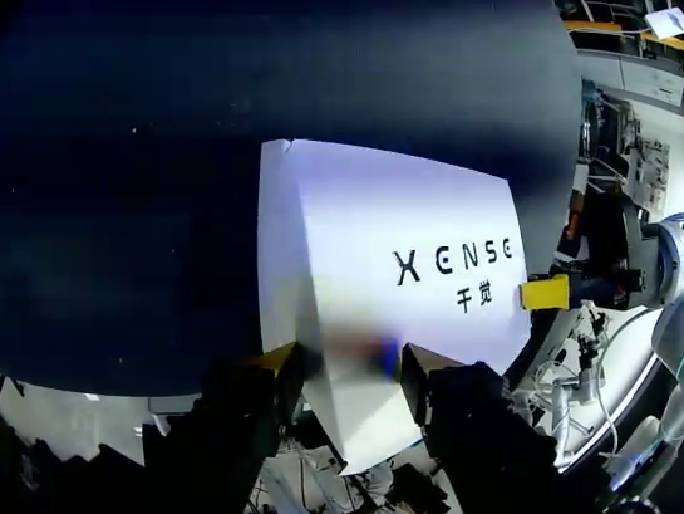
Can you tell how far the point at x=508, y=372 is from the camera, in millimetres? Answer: Maybe 1094 mm.
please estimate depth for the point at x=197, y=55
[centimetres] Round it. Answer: Somewhere near 9 cm.
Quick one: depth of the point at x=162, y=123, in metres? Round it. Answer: It's roughly 0.10 m from the lens.
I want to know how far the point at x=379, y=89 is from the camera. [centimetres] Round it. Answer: I'd estimate 15 cm.
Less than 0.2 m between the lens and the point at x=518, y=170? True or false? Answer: False
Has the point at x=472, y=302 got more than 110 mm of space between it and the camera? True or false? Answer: True
